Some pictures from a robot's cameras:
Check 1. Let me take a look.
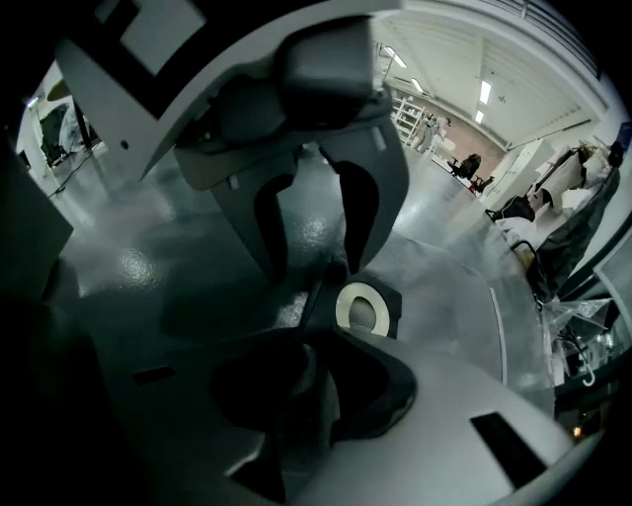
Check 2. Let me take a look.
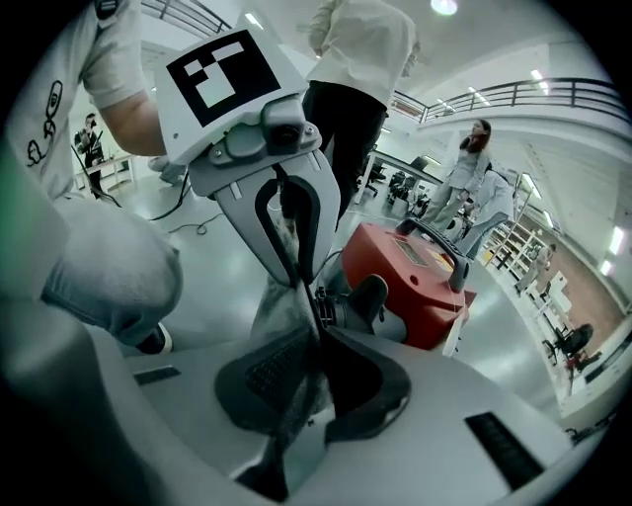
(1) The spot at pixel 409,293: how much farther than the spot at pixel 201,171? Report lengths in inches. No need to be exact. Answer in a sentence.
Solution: The spot at pixel 409,293 sits deeper in the scene than the spot at pixel 201,171, by 2 inches.
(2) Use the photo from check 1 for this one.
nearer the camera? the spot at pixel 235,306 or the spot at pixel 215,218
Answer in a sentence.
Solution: Weighing the spot at pixel 235,306 against the spot at pixel 215,218 for camera distance, the nearer is the spot at pixel 235,306.
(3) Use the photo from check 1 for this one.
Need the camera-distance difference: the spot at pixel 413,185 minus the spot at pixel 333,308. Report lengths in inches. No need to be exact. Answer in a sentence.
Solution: The difference in camera distance, the spot at pixel 413,185 minus the spot at pixel 333,308, is 11 inches.
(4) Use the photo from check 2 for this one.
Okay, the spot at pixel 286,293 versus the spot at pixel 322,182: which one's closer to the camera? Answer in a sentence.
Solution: Between the spot at pixel 322,182 and the spot at pixel 286,293, the nearer to the camera turns out to be the spot at pixel 322,182.
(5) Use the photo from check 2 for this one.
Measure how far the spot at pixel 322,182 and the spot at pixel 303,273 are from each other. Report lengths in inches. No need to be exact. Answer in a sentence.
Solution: Measured in 3D, the distance from the spot at pixel 322,182 to the spot at pixel 303,273 is 3 inches.
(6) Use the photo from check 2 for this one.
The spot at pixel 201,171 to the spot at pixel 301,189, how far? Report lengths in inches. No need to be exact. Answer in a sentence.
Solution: The actual distance between the spot at pixel 201,171 and the spot at pixel 301,189 is close to 3 inches.
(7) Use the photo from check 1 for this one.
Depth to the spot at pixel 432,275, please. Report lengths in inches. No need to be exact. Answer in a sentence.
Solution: Relative to the camera, the spot at pixel 432,275 sits at a depth of 8 inches.
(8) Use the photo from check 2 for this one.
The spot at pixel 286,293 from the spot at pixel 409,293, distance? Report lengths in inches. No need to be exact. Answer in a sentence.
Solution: Going straight from the spot at pixel 286,293 to the spot at pixel 409,293 covers 5 inches.
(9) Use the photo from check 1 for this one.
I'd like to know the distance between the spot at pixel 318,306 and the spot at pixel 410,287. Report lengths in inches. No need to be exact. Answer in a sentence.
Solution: The direct distance between the spot at pixel 318,306 and the spot at pixel 410,287 works out to 5 inches.
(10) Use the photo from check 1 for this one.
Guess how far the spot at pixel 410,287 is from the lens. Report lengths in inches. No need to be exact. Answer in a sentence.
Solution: In camera coordinates, the spot at pixel 410,287 has a depth of 7 inches.
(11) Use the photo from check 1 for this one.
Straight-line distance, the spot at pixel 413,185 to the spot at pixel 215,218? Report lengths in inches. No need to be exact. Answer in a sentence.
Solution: The distance separating the spot at pixel 413,185 and the spot at pixel 215,218 is roughly 21 inches.
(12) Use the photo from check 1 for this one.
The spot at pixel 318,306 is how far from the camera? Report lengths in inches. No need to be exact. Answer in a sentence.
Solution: Looking through the camera, the spot at pixel 318,306 is about 5 inches away.
